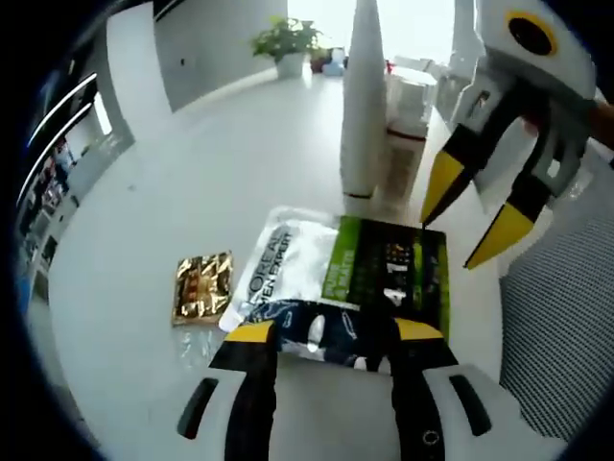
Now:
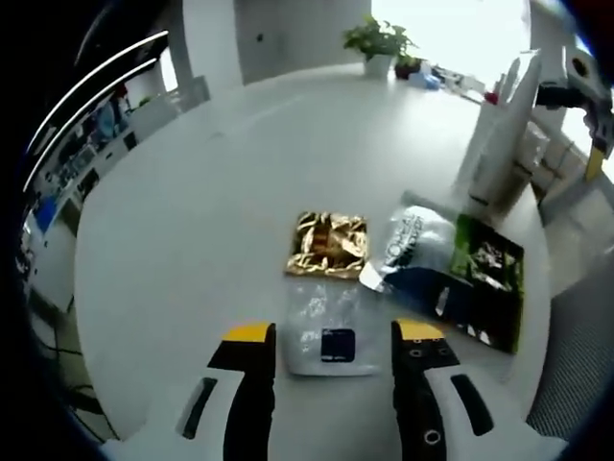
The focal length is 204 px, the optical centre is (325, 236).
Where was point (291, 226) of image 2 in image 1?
[174, 277]
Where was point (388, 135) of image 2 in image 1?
[275, 143]
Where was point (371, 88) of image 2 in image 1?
[283, 91]
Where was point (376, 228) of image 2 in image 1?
[243, 260]
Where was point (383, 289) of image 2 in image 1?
hidden
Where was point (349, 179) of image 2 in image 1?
[223, 210]
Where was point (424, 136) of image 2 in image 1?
[318, 130]
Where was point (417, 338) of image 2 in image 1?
on the gripper
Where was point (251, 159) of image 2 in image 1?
[152, 210]
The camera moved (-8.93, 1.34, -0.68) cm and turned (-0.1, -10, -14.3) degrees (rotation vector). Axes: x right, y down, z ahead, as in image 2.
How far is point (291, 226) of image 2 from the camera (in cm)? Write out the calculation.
Match in image 1: (174, 277)
Lens distortion: too large to triangulate
Depth ≈ 18.1 cm
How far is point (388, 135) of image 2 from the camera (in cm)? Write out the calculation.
Match in image 1: (275, 143)
Lens distortion: too large to triangulate
Depth ≈ 28.6 cm
